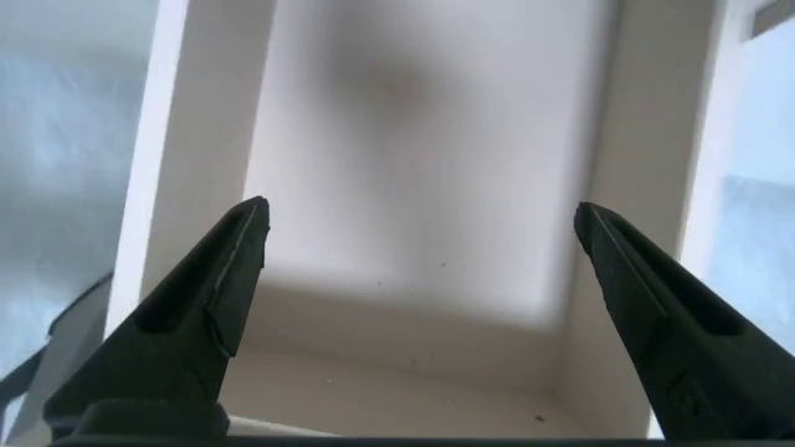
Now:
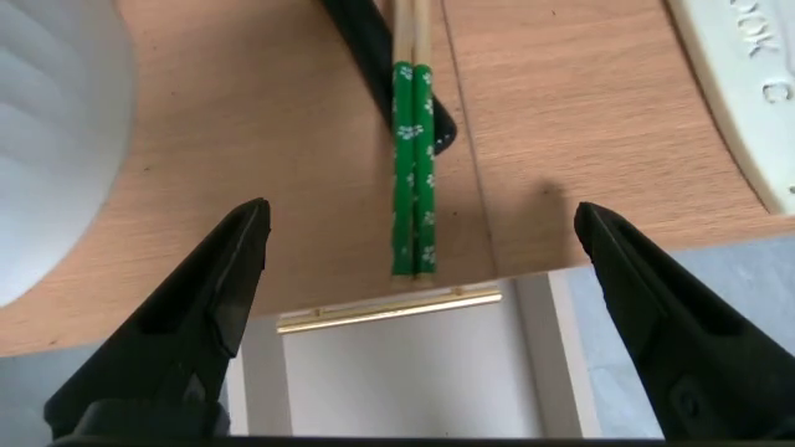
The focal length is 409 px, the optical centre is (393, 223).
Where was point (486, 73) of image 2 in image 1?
out of view
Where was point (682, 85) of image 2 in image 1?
out of view
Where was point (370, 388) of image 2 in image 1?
[349, 168]
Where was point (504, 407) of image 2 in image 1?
[515, 248]
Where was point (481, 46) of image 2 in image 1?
out of view
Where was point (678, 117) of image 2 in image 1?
out of view
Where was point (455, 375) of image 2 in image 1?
[465, 188]
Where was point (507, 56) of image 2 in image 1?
out of view
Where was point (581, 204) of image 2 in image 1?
on the gripper
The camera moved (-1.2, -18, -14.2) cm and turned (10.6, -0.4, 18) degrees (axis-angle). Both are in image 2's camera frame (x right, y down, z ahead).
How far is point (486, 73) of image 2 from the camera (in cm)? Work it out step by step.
In image 1: out of view, so can't triangulate
Depth ≈ 17.7 cm
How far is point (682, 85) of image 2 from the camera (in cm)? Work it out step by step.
In image 1: out of view, so can't triangulate
Depth ≈ 17.1 cm
